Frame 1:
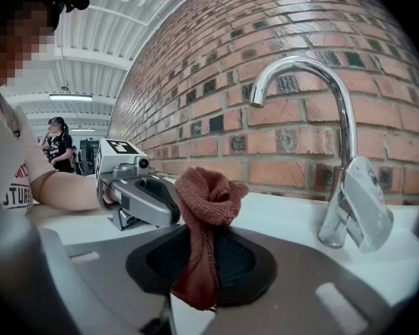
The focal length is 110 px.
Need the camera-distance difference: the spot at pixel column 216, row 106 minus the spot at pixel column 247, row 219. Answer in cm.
7.5 centimetres

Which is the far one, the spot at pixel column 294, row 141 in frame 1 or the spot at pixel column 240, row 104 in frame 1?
the spot at pixel column 240, row 104 in frame 1

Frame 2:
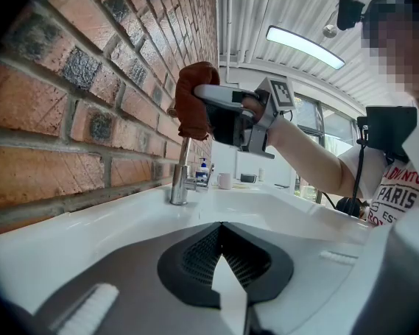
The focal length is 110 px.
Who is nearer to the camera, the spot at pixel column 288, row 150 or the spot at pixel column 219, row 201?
the spot at pixel column 288, row 150

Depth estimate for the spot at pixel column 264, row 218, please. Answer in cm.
47.1 centimetres

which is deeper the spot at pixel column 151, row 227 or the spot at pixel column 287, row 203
the spot at pixel column 287, row 203

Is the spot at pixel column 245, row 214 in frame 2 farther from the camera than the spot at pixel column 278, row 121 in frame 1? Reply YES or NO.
YES

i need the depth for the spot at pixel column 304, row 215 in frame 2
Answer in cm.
27.9 centimetres

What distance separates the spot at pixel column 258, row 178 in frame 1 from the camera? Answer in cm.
21.8 centimetres

